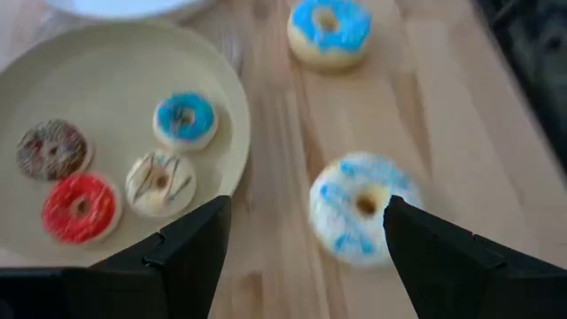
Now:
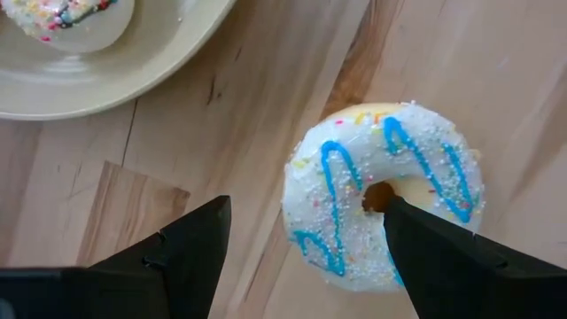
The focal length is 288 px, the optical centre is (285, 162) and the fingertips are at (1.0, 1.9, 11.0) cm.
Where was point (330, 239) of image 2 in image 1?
[354, 233]
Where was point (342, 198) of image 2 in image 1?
[345, 210]
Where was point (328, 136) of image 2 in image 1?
[320, 184]
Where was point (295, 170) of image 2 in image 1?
[314, 210]
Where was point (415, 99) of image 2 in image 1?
[348, 152]
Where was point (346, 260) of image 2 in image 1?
[370, 240]
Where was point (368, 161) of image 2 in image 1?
[345, 186]
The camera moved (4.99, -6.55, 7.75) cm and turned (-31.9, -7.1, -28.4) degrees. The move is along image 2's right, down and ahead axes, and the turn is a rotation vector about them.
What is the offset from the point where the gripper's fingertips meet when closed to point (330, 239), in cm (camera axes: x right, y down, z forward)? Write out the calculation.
Same point in image 1: (354, 233)
Lens distortion: small
Corrected for the turn = (354, 233) rotated by (31.9, 7.1, 28.4) degrees = (388, 109)
Disparity in y = 109 - 239 = -130 px
Pixels from centre = 109 - 162 = -53 px
Depth = (focal length · move down - pixels from centre · move ahead) / disparity = (288 · (-6.55) - (-53) · 7.75) / (-130) = (-1886.4 - (-410.75)) / (-130) = -1475.65 / (-130) = 11.4 cm
Right of the camera = (x - centre x) · depth / focal length = (330 - 285) · 11.4 / 288 = 1.8 cm
Down from the camera = (y - centre y) · depth / focal length = (239 - 162) · 11.4 / 288 = 3.0 cm
Offset = (right, down, depth) - fingertips = (1.8, 3.0, 11.4) - (1.0, 1.9, 11.0) = (0.8, 1.1, 0.4) cm
Would the fingertips close on that exact spot? maybe
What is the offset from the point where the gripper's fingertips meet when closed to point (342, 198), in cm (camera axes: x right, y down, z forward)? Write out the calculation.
Same point in image 1: (345, 210)
Lens distortion: small
Corrected for the turn = (345, 210) rotated by (31.9, 7.1, 28.4) degrees = (395, 84)
Disparity in y = 84 - 198 = -114 px
Pixels from centre = 84 - 162 = -78 px
Depth = (focal length · move down - pixels from centre · move ahead) / disparity = (288 · (-6.55) - (-78) · 7.75) / (-114) = (-1886.4 - (-604.5)) / (-114) = -1281.9 / (-114) = 11.2 cm
Right of the camera = (x - centre x) · depth / focal length = (342 - 285) · 11.2 / 288 = 2.2 cm
Down from the camera = (y - centre y) · depth / focal length = (198 - 162) · 11.2 / 288 = 1.4 cm
Offset = (right, down, depth) - fingertips = (2.2, 1.4, 11.2) - (1.0, 1.9, 11.0) = (1.2, -0.5, 0.2) cm
Would the fingertips close on that exact spot? yes
